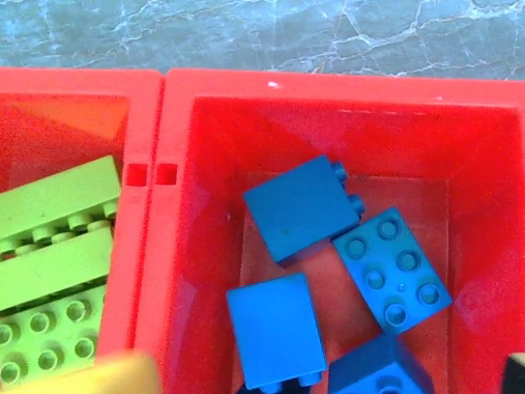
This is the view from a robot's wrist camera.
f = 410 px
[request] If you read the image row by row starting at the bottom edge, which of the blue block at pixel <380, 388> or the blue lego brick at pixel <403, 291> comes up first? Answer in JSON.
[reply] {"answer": "the blue block"}
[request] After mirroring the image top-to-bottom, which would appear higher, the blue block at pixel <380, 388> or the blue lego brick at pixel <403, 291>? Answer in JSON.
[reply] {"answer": "the blue block"}
